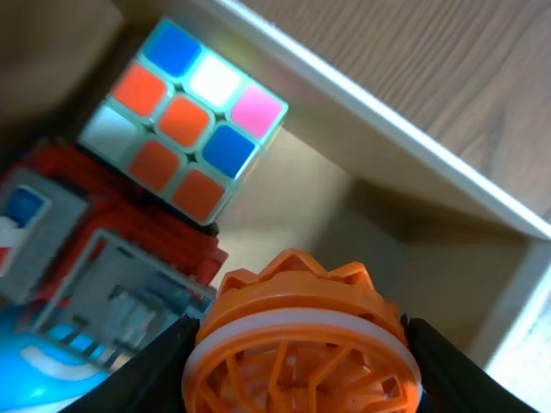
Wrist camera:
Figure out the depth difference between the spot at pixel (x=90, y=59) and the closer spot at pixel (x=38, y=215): Roughly 6.5 cm.
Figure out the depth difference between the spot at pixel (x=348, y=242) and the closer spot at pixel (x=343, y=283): Roughly 12.3 cm.
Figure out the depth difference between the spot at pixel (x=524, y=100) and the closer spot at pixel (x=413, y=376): Roughly 13.1 cm.
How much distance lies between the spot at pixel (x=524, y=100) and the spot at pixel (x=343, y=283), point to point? Roughly 19.5 cm.
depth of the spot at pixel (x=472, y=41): Roughly 20.0 cm.
